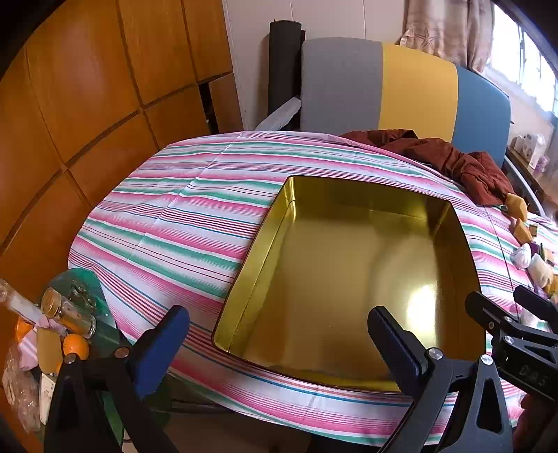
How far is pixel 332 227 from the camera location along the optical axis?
0.315 meters

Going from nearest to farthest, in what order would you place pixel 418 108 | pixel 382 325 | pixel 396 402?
pixel 382 325, pixel 396 402, pixel 418 108

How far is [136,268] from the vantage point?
30.1 cm

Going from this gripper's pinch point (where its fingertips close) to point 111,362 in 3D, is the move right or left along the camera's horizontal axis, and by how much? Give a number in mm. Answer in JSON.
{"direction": "left", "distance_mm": 64}

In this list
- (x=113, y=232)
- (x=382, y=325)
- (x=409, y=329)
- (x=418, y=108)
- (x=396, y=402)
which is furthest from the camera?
(x=418, y=108)

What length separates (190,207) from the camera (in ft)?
1.270

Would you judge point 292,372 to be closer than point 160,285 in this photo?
Yes

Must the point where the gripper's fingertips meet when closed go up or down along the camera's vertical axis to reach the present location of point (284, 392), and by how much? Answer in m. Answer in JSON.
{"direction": "down", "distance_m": 0.116}

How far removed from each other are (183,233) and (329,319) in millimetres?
270

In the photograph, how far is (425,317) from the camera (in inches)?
8.22

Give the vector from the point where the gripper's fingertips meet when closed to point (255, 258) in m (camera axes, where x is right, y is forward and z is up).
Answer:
(-0.026, 0.125, 0.017)

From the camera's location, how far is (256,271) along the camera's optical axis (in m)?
0.261

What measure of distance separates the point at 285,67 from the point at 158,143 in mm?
733

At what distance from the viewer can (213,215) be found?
0.365m

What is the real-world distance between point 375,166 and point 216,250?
0.374 m

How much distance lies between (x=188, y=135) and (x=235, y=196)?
2.522 feet

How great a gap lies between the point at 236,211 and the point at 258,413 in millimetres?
305

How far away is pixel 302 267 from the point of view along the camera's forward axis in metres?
0.278

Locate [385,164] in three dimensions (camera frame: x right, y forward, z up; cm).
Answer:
(24.5, 42.1, 18.0)

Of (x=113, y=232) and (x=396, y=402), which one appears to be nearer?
(x=396, y=402)

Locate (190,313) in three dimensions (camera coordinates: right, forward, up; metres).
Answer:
(-0.112, 0.249, -0.089)

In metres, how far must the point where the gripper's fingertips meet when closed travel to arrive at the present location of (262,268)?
0.152

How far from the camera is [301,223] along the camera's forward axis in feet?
1.071

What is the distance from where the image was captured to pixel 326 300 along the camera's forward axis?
0.245m

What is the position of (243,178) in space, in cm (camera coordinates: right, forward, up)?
(-7.1, 42.9, 13.7)

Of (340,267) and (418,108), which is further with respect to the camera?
(418,108)

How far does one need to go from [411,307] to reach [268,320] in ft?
0.589
